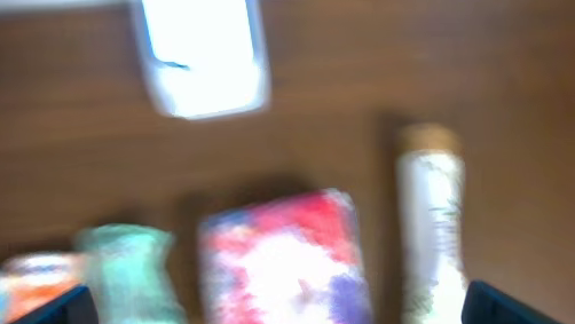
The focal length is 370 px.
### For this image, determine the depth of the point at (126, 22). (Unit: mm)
around 387 millimeters

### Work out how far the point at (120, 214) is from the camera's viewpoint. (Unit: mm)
around 342 millimeters

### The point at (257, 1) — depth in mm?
around 413 millimeters

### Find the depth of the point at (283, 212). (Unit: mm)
around 310 millimeters

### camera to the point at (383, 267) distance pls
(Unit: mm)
around 364 millimeters

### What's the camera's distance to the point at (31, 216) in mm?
around 331 millimeters

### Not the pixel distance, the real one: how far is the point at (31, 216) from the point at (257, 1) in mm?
around 312 millimeters

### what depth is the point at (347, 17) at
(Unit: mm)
around 425 millimeters

